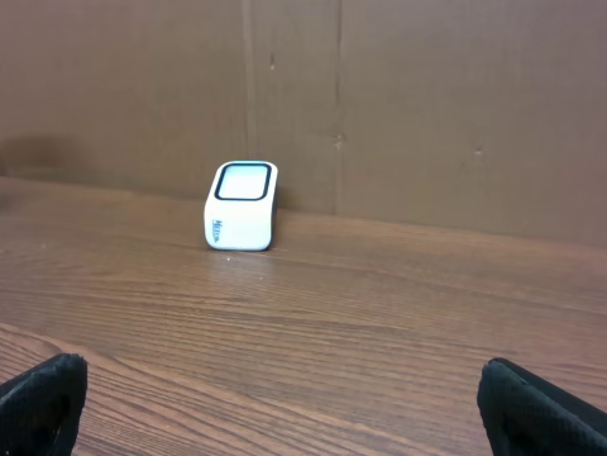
The point at <555, 175> lies at roughly 54 centimeters from the camera.
The depth of the point at <143, 27> minus the depth of the point at <299, 288> comes out to 17 centimeters.
The depth of the point at <507, 29> is 49 centimeters.
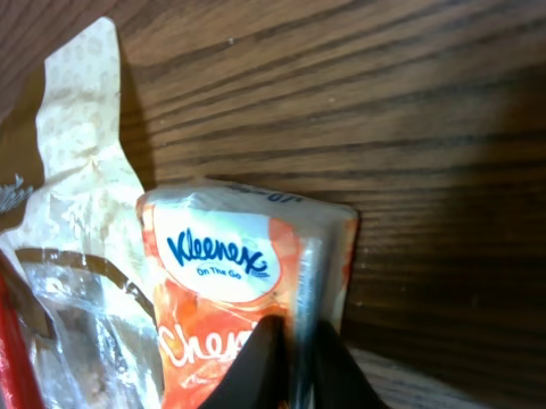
The point at <225, 18> lies at roughly 10 centimeters from the camera.
The depth of the point at <230, 327> minus the depth of the point at <537, 218> comes out to 2 centimeters.
The depth of the point at <511, 384> is 8 centimeters.
